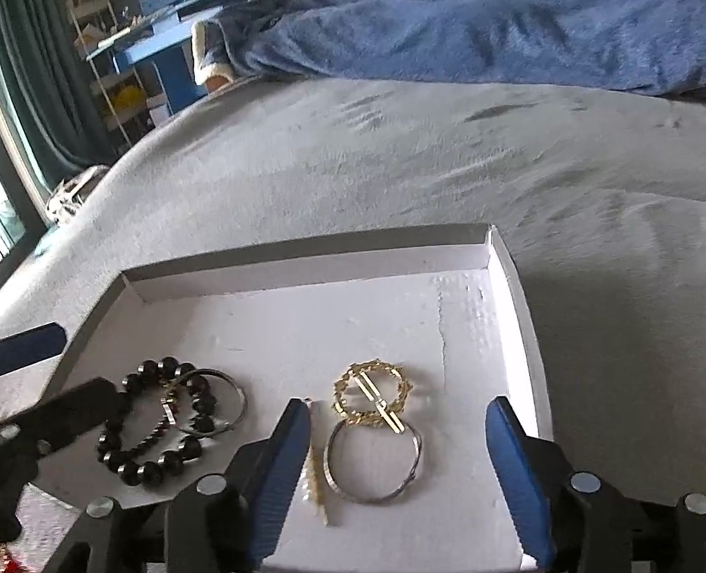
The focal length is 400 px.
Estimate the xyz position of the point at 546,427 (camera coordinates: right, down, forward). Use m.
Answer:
(0.072, 0.053, 0.129)

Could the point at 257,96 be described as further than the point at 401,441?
Yes

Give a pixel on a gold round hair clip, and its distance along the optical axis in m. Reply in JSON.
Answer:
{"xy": [371, 395], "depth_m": 0.189}

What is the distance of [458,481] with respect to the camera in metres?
0.154

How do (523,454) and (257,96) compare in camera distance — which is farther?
(257,96)

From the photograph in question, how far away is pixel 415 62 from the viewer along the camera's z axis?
746 mm

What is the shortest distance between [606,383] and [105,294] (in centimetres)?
34.9

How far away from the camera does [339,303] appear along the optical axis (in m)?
0.254

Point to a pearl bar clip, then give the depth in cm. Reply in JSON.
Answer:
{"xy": [316, 490], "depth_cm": 16.2}

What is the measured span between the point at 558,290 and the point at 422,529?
0.167m

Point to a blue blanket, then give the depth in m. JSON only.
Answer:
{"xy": [529, 18], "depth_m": 0.631}

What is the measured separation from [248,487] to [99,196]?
2.137 feet

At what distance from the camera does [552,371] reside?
0.186 m

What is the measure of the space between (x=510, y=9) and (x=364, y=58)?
13.42 inches

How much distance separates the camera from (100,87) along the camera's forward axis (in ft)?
5.259

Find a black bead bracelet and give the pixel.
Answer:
[142,469]

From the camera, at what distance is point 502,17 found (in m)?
0.645

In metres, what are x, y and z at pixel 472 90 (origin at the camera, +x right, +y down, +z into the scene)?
(0.193, -0.338, 0.597)

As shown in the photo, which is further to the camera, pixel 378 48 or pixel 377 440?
pixel 378 48

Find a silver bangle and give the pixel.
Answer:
(374, 469)

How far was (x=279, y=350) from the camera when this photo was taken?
0.776 feet

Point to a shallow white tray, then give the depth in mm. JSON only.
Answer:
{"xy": [464, 301], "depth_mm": 230}

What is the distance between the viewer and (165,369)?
228 millimetres
